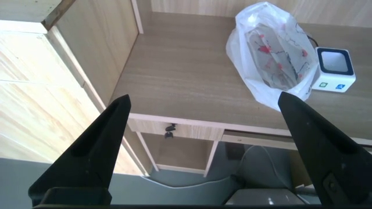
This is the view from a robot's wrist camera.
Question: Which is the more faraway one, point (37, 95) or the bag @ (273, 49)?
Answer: the bag @ (273, 49)

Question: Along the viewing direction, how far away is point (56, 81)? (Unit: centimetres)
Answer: around 37.7 centimetres

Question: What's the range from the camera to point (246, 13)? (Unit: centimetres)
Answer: around 52.6 centimetres

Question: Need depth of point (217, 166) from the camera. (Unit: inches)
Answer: around 42.3 inches

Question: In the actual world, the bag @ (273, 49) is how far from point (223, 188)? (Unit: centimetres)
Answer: around 73.1 centimetres

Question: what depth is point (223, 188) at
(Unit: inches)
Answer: around 39.7 inches

